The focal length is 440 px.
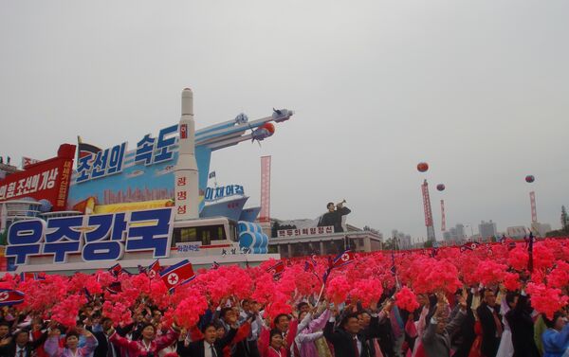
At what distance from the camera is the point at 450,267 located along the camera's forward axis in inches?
257

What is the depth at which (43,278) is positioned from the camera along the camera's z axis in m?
13.7

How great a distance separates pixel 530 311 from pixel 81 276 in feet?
40.3

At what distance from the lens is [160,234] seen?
25.5 m

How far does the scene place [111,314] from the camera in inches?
267

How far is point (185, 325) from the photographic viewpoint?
550 centimetres

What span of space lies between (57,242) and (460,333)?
87.8ft

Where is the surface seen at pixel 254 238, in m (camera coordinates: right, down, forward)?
(-1.90, 3.80, 28.03)

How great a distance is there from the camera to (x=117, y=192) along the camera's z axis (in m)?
42.3

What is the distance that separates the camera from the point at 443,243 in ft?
187

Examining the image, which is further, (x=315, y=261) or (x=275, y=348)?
(x=315, y=261)

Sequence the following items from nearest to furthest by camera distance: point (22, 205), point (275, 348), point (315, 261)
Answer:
point (275, 348)
point (315, 261)
point (22, 205)

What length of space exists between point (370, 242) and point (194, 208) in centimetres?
3084

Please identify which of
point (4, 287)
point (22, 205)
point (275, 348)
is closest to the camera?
point (275, 348)

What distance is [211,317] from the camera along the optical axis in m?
7.73

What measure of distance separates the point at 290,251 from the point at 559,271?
152 feet

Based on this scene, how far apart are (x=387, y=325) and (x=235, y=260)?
701 inches

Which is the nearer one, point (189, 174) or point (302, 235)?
point (189, 174)

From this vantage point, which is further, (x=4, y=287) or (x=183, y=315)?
(x=4, y=287)

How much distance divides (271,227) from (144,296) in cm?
5014

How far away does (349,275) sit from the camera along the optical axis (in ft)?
33.1

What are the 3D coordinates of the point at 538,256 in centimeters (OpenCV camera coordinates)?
(471, 144, 819)

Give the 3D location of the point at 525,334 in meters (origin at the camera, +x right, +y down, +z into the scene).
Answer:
(3.15, 2.04, 5.76)
